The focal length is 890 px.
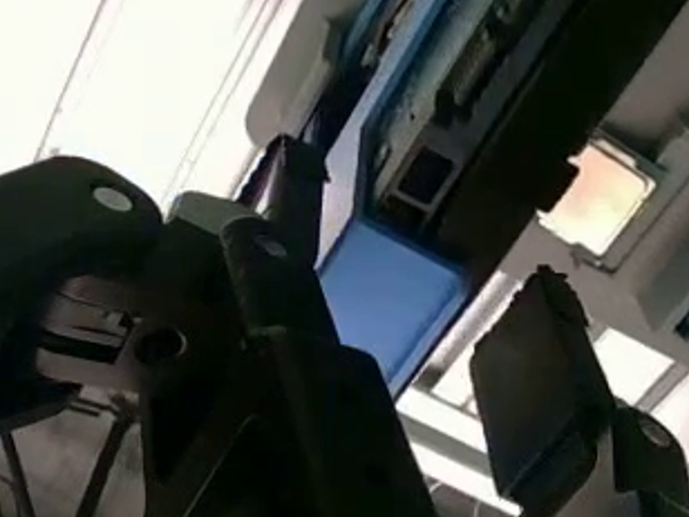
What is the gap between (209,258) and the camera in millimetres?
111

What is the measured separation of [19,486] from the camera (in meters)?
1.24

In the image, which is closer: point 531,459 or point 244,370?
point 244,370

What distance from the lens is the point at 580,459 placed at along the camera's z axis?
4.64 inches

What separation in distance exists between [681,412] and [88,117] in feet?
0.81

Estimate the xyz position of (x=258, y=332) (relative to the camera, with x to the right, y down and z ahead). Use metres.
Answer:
(-0.009, 0.008, 0.094)

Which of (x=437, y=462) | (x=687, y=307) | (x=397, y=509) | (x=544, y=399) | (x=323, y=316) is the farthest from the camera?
(x=437, y=462)

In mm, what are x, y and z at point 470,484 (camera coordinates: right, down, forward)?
(53, 94, 364)

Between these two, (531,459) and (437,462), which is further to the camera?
(437,462)

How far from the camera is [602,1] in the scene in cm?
12.0

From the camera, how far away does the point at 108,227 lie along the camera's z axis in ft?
0.33

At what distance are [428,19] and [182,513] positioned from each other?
0.10 metres

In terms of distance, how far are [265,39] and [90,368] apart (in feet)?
0.65

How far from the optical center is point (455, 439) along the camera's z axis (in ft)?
1.17

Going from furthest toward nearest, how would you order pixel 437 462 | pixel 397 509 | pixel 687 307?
1. pixel 437 462
2. pixel 687 307
3. pixel 397 509

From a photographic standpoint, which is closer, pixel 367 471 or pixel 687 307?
pixel 367 471

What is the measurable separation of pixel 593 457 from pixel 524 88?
0.171 ft

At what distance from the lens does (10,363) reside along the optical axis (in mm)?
96

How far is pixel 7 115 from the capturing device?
11.70 inches

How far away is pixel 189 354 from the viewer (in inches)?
4.15

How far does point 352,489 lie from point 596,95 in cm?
7.4

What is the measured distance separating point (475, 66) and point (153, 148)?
0.635 ft

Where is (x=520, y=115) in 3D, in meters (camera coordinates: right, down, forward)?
(0.025, -0.020, 0.128)
